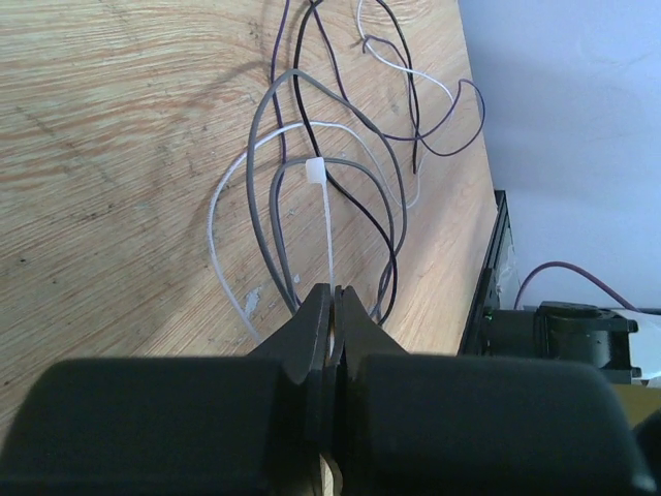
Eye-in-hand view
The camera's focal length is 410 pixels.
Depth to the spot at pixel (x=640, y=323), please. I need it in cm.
39.9 centimetres

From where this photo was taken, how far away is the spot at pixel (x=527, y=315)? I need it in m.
0.473 metres

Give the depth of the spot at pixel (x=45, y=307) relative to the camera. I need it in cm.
11.5 centimetres

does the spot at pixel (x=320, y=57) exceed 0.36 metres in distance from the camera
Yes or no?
no

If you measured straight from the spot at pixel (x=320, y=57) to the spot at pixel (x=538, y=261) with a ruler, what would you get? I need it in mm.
661 millimetres

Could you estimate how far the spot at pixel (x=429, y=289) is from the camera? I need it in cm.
38.0 centimetres

